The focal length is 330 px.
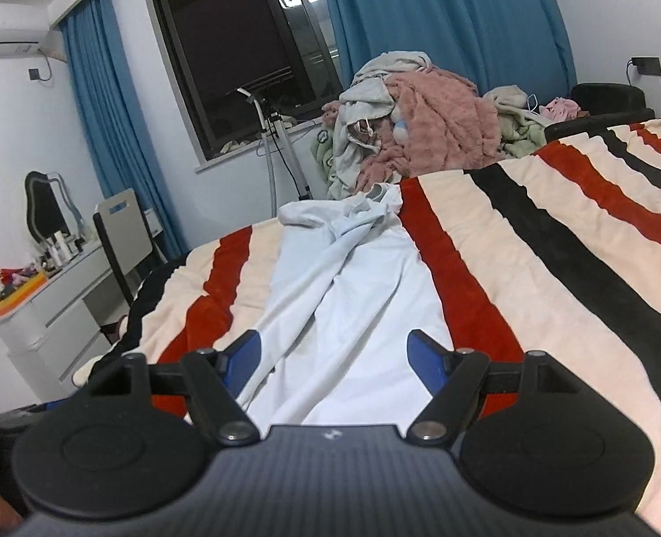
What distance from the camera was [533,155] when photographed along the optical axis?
661 millimetres

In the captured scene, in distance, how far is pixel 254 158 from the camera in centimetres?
183.0

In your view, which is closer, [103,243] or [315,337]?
[315,337]

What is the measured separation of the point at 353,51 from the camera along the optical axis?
146.2 cm

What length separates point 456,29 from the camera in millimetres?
1361

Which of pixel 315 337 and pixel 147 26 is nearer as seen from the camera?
pixel 315 337

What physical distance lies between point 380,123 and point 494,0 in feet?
3.833

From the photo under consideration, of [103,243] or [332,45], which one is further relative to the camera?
[332,45]

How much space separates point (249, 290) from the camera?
0.581 meters

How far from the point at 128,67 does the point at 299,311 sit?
2210mm

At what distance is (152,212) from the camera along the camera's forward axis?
184.0 centimetres

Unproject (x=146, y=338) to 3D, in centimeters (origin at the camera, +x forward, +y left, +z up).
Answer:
(48.0, 30.8, -11.9)

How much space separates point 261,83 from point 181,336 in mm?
1790

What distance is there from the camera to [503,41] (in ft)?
4.373

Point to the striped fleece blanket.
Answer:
(549, 257)

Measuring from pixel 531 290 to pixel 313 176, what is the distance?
1.530m

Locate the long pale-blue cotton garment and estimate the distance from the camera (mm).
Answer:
(350,302), 406 mm

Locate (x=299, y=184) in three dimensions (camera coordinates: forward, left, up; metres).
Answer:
(1.536, 0.147, 0.402)

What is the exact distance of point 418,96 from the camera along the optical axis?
3.610 ft
